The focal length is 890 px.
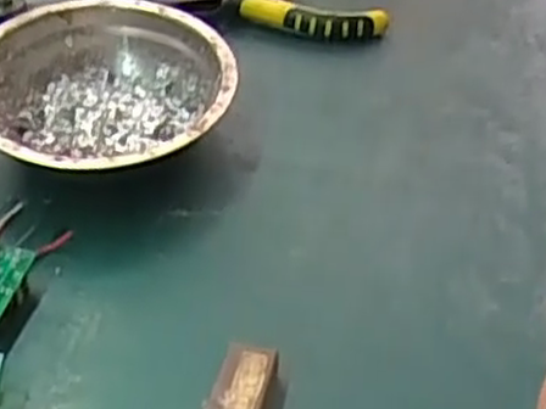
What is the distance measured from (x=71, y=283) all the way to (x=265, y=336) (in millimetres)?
88

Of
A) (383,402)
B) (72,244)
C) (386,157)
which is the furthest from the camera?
(386,157)

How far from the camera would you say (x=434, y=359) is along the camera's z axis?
374 mm

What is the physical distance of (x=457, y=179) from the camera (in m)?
0.443

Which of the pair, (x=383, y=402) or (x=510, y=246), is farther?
(x=510, y=246)

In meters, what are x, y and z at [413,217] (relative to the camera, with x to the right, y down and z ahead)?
(0.067, 0.006, 0.428)

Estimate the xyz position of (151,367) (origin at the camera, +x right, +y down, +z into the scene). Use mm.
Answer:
(-49, 65, 366)

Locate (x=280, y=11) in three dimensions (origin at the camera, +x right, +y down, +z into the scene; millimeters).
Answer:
(5, -112, 510)

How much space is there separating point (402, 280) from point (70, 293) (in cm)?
14.5

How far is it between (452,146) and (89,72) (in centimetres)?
19.4

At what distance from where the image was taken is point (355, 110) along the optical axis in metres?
0.474

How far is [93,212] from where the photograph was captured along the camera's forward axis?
42.4cm

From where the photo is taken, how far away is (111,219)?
1.385 ft

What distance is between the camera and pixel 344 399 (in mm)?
366

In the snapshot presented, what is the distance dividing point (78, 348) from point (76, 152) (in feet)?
0.342

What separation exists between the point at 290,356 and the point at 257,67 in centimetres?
18.4

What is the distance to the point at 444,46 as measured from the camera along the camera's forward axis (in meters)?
0.507

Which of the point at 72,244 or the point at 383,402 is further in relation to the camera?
the point at 72,244

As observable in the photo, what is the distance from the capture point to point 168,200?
0.432 m

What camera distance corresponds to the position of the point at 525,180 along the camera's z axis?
44.0cm

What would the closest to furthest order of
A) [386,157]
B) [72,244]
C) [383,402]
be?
[383,402] → [72,244] → [386,157]

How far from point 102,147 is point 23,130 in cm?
4.5
